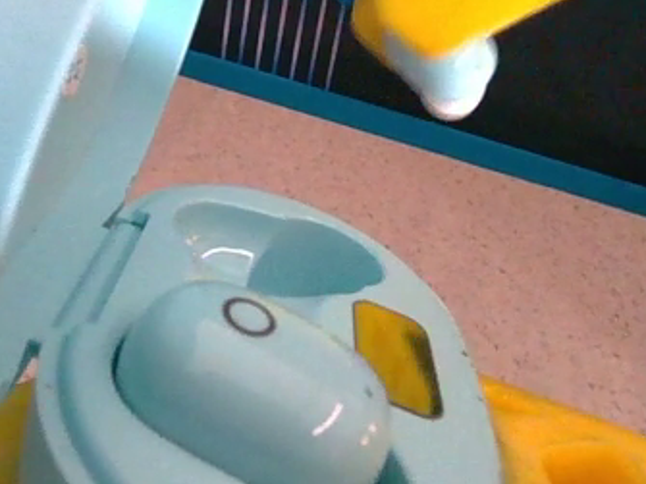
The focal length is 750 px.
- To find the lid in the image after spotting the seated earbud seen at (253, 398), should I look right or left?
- left
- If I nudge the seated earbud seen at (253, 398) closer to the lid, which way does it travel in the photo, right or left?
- left
